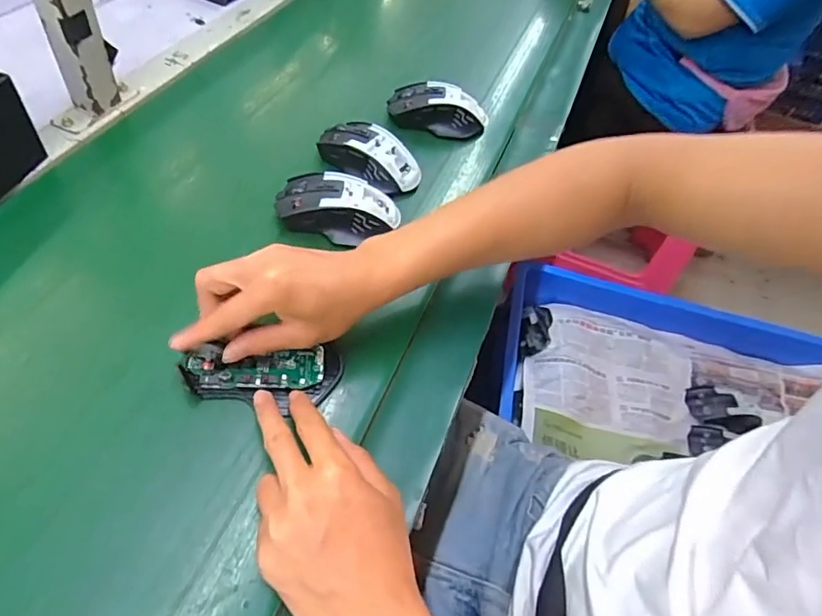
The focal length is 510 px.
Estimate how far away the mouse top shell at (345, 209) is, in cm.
48.5
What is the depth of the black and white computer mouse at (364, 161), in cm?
53.8
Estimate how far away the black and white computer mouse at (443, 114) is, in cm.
60.2
